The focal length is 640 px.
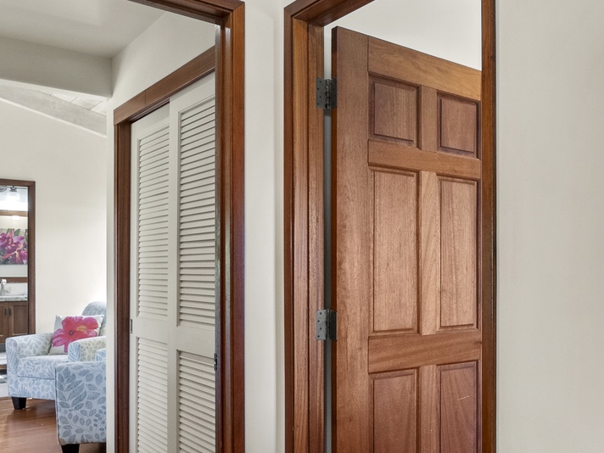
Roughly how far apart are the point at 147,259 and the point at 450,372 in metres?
1.91

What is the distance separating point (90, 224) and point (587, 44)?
781cm

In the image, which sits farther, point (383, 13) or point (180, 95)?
point (180, 95)

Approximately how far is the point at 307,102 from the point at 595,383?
140 centimetres

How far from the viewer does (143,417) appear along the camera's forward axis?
11.8 feet

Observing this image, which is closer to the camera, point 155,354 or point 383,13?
point 383,13

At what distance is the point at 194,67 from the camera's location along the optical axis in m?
3.01

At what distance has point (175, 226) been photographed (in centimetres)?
323

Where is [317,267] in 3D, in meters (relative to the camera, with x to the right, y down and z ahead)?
(0.07, 0.14, 2.21)

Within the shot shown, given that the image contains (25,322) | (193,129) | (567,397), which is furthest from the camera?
(25,322)

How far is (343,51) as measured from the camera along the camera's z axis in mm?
2253

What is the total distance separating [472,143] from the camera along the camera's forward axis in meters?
2.55

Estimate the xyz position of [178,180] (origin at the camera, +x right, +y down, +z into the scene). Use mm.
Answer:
(-566, -215, 3236)

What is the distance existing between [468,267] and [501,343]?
110 cm

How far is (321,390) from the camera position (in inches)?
86.8

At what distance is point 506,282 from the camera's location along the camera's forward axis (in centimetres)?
142

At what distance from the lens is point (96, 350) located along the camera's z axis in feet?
16.6

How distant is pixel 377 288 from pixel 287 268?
0.33 m

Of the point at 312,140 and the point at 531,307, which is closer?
the point at 531,307

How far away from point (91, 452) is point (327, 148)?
342 cm

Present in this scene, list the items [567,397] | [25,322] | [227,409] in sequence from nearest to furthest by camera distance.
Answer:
1. [567,397]
2. [227,409]
3. [25,322]

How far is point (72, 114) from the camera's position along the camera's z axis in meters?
8.58

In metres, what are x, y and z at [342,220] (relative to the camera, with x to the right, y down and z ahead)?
(0.15, -0.02, 2.21)
